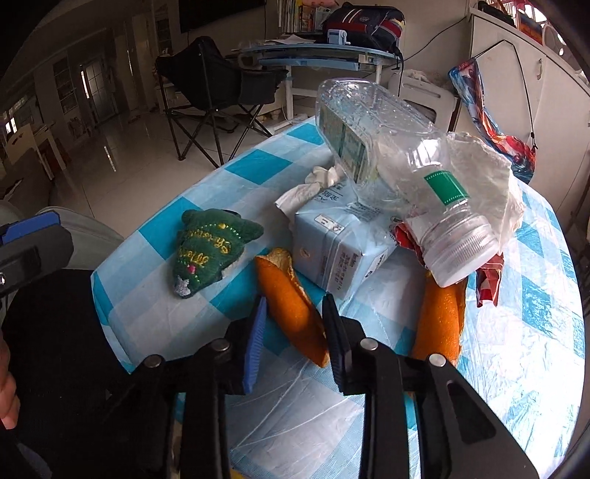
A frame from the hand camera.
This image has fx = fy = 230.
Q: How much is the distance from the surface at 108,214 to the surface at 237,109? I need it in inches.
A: About 40.0 inches
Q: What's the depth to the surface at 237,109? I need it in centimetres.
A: About 123.9 centimetres
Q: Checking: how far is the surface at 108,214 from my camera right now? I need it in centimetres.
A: About 93.0 centimetres
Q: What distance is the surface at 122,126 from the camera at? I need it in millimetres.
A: About 2227 millimetres
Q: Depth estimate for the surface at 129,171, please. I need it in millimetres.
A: About 1220 millimetres
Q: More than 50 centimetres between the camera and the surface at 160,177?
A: Yes
